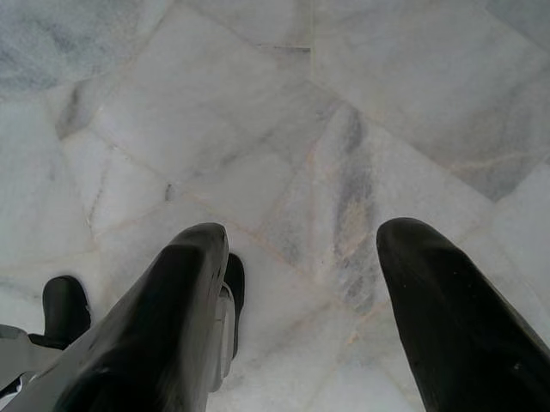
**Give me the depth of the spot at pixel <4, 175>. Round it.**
65 centimetres.

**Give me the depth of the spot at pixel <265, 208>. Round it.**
65 centimetres.

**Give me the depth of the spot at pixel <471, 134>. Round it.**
68 centimetres.

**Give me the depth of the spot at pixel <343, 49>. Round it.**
69 centimetres.

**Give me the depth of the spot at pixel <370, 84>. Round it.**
68 centimetres.

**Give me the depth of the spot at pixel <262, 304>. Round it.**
64 centimetres.

